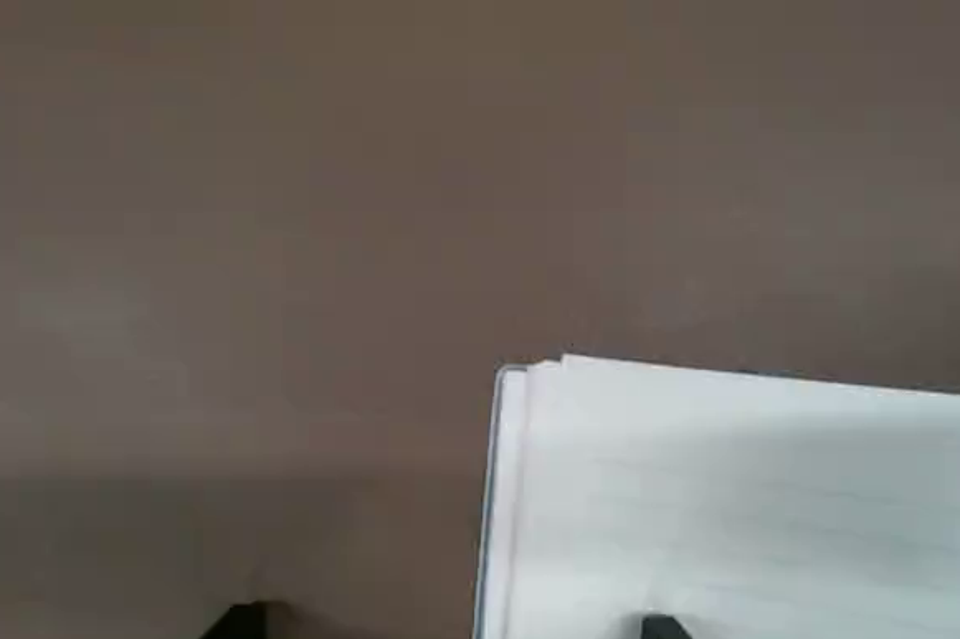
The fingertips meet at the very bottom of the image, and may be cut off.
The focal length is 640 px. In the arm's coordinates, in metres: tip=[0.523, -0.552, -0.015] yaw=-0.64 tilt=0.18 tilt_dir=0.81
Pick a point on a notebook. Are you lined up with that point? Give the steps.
Notebook: at (826, 529)
Going straight down, the gripper lands at: (463, 613)
Gap right in the image ≈ 0.078 m
Gap up in the image ≈ 0.022 m
Image right, in the arm's axes = (cos(yaw), sin(yaw)) = (cos(-0.64), sin(-0.64)) = (0.802, -0.597)
Image up, in the arm's axes = (-sin(yaw), cos(yaw)) = (0.597, 0.802)
Move = gap right · image right + gap up · image up = 0.078 · (0.802, -0.597) + 0.022 · (0.597, 0.802) = (0.076, -0.029) m
New position = tip + move = (0.523, -0.552) + (0.076, -0.029) = (0.599, -0.581) m
Length of the move = √(0.076² + (-0.029)²) = 0.081 m
Lined up (within 0.02 m)? 0.081 ≥ 0.02, so no
